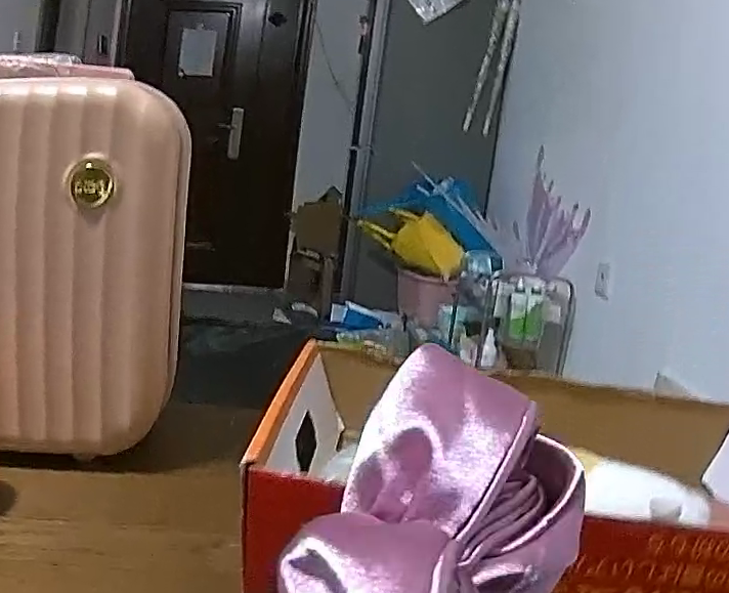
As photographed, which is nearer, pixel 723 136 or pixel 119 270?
pixel 119 270

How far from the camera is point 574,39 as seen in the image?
229.0cm

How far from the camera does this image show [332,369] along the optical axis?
0.537m

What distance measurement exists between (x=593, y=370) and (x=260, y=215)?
10.515 feet

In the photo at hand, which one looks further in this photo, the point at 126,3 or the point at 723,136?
the point at 126,3

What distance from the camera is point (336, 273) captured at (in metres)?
3.303

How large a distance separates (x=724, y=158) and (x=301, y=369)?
1.252 m

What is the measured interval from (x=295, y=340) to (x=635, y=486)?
3.116ft

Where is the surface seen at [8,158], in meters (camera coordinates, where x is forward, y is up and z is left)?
(0.401, 0.087, 0.200)

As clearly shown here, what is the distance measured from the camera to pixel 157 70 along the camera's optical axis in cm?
451.4

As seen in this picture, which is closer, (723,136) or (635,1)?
(723,136)

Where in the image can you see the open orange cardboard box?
[562, 587]

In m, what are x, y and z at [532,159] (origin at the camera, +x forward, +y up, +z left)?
(2.601, 0.491, -0.573)

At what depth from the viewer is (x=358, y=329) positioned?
292.8 centimetres

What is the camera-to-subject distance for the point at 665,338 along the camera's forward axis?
157.2cm

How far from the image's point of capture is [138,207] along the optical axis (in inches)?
16.56

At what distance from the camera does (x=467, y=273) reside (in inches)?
91.38

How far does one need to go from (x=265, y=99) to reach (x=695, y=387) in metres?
3.737
